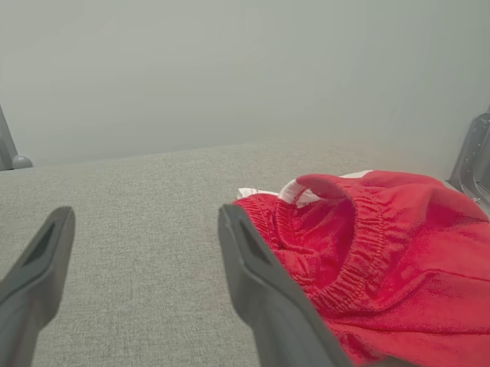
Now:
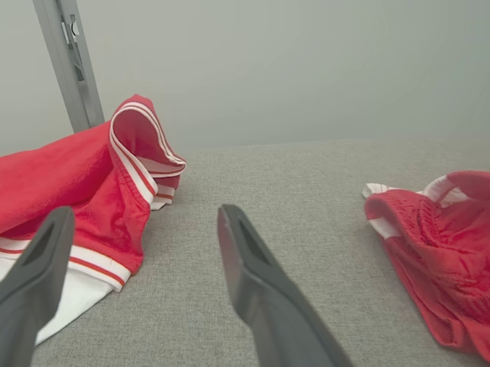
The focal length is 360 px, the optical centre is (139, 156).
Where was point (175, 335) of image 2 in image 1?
[40, 365]
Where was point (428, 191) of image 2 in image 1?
[282, 194]
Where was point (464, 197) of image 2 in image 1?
[316, 197]
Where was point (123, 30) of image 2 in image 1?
[21, 40]
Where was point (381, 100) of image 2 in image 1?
[272, 103]
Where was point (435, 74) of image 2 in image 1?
[315, 78]
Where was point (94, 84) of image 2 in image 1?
out of view
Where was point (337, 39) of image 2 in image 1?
[228, 48]
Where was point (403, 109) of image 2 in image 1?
[291, 111]
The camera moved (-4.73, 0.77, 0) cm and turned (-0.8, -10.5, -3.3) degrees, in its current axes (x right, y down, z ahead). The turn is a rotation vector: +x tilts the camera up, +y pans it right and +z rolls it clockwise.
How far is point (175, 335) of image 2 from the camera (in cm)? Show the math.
Same point in image 1: (40, 365)
Lens distortion: small
Corrected for the turn = (40, 365) rotated by (0.8, 10.5, 3.3) degrees = (98, 347)
Parallax in x = 98 - 175 = -77 px
Pixels from centre = 98 - 139 = -41 px
Depth = (focal length * move right - pixels from centre * move ahead) / parallax = (360 * (-4.73) - (-41) * 0) / (-77) = (-1702.8 - 0) / (-77) = -1702.8 / (-77) = 22.1 cm
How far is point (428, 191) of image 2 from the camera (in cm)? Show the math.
Same point in image 1: (282, 194)
Lens distortion: too large to triangulate
Estimated depth: about 24.0 cm
